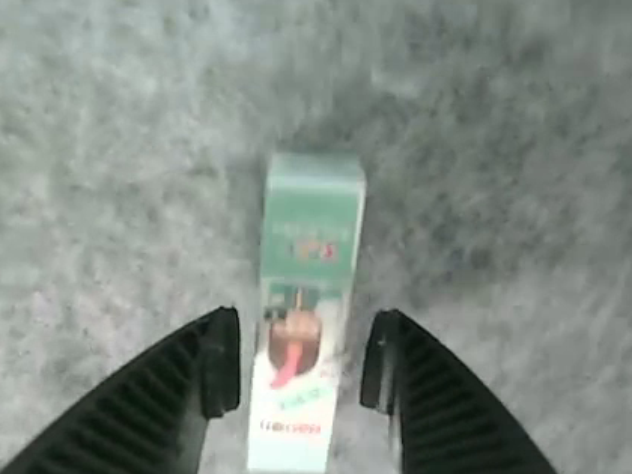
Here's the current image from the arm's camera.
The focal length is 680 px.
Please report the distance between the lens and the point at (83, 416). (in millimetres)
96 mm
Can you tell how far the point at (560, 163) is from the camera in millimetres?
121 mm
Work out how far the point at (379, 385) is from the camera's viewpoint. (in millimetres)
117 mm
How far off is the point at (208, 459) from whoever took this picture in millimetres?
147 mm
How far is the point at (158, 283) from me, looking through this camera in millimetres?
130 mm
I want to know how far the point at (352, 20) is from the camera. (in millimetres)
110 mm
